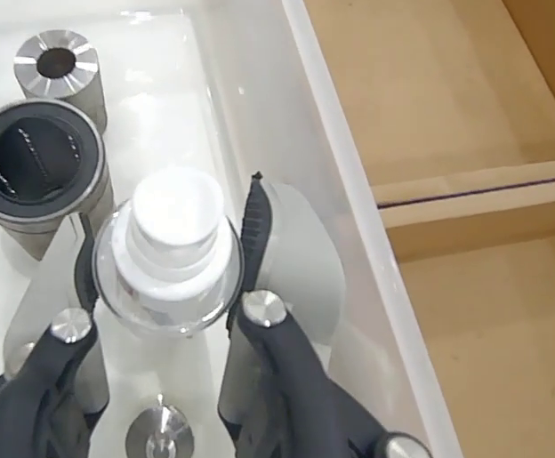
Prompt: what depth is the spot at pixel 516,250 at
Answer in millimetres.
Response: 264 millimetres

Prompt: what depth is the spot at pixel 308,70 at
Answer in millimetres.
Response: 147 millimetres

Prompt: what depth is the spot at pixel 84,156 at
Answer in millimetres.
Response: 144 millimetres

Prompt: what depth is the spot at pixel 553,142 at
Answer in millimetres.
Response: 294 millimetres

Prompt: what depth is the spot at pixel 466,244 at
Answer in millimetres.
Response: 240 millimetres

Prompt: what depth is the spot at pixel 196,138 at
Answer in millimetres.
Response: 234 millimetres

